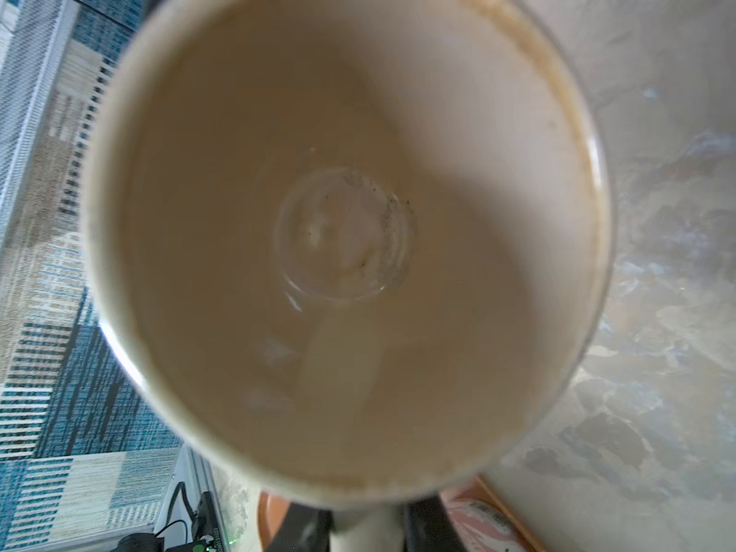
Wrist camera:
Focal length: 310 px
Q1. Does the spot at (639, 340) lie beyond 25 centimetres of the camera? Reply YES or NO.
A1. NO.

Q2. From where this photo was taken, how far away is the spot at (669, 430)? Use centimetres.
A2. Approximately 15.7 centimetres.

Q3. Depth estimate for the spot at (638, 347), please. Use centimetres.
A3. Approximately 17.2 centimetres.

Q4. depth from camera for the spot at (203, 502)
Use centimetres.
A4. Approximately 52.9 centimetres.

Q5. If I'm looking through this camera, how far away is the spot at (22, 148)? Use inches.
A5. Approximately 17.2 inches.

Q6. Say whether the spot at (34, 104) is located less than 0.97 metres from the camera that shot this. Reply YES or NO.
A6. YES.

